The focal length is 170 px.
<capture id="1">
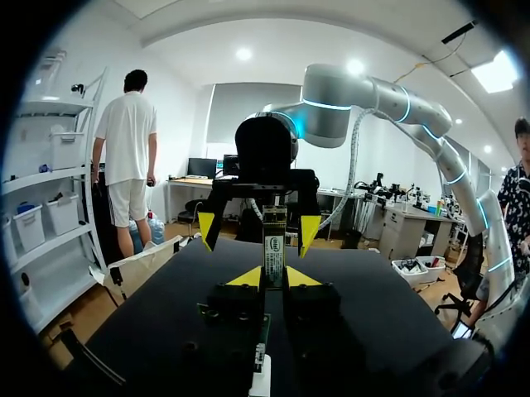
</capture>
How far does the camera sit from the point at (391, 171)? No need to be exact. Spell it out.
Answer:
eight feet
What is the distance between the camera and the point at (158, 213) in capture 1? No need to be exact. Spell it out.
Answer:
seven feet
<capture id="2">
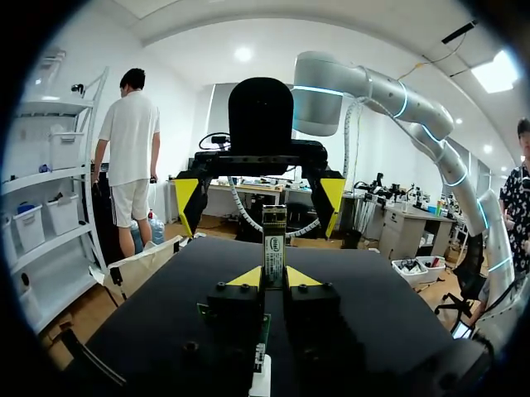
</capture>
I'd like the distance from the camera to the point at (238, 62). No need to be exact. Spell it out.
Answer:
six feet
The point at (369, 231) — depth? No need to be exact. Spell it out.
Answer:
seven feet
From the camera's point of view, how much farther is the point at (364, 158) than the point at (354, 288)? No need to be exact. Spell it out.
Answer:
eight feet
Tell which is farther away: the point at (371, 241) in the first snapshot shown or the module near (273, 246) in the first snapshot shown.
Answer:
the point at (371, 241) in the first snapshot shown
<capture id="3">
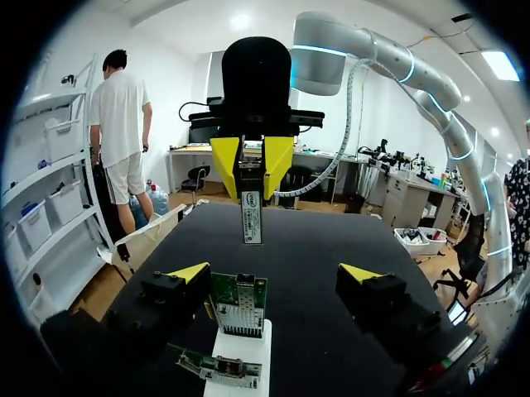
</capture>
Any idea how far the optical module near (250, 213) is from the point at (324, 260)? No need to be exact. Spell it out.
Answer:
one foot
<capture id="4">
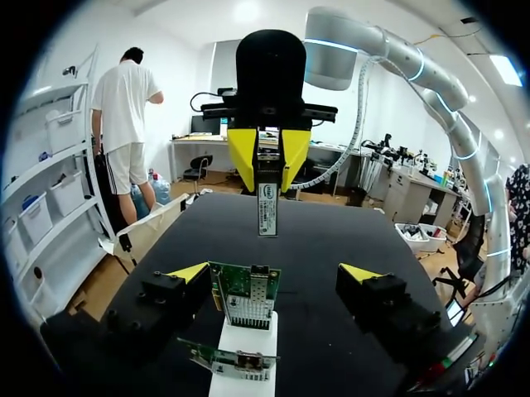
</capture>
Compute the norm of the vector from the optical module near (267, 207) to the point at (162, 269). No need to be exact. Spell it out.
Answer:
one foot
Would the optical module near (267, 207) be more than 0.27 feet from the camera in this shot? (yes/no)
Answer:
yes
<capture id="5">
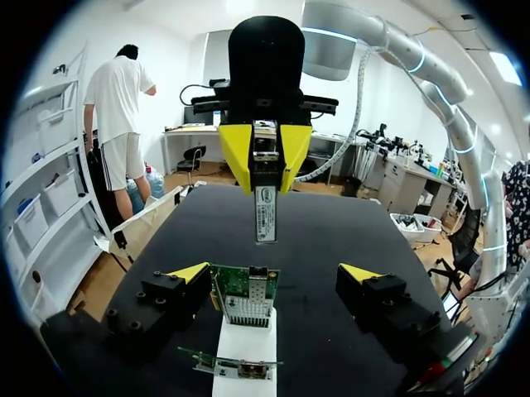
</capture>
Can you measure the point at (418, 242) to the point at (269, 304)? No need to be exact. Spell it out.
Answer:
seven feet
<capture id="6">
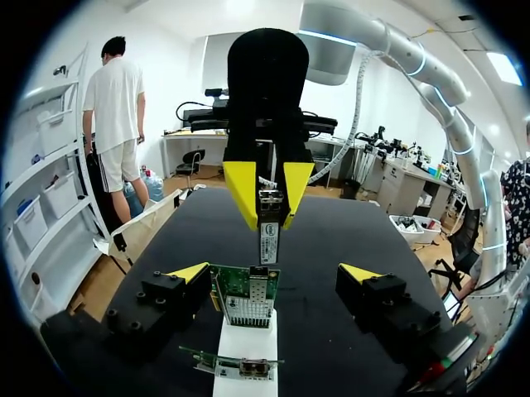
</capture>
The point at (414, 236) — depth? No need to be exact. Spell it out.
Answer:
five feet
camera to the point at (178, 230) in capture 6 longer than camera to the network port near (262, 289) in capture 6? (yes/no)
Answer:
yes
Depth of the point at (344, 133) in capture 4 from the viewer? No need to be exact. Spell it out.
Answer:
eight feet
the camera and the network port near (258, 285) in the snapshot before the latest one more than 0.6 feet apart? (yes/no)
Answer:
no
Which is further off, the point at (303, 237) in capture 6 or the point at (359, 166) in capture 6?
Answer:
the point at (359, 166) in capture 6
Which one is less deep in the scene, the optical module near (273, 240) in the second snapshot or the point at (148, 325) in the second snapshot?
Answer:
the optical module near (273, 240) in the second snapshot
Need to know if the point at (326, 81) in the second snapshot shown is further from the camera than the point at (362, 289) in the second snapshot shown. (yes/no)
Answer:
no
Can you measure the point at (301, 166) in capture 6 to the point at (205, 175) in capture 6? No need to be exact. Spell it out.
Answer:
nine feet
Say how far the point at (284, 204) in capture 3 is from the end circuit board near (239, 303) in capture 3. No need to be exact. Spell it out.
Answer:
seven feet
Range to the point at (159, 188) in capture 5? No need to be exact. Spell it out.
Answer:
five feet
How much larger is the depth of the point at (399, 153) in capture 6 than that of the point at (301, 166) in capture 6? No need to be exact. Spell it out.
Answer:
five feet
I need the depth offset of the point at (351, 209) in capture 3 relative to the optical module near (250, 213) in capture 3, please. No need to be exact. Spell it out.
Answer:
seven feet
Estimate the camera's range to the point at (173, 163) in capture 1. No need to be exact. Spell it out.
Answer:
eight feet
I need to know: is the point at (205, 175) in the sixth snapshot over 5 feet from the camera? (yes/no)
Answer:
yes
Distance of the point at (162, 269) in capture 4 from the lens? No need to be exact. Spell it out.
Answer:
one foot
